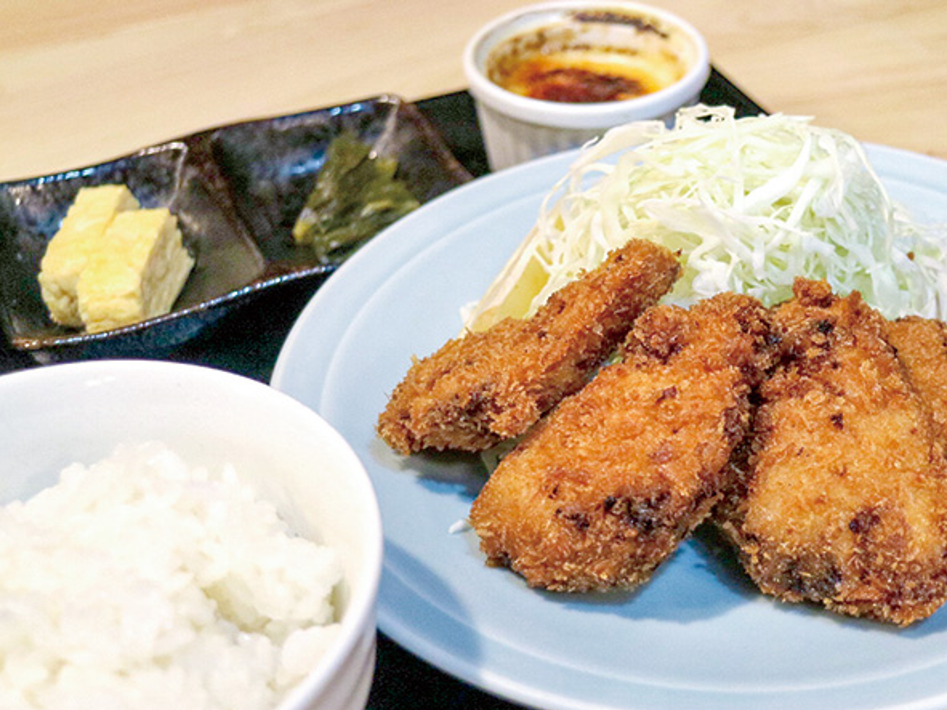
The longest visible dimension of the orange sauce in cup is 57 millimetres.
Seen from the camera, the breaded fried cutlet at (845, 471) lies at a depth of 309 millimetres.
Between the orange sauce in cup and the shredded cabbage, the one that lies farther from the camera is the orange sauce in cup.
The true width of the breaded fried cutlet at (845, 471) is 50 millimetres.
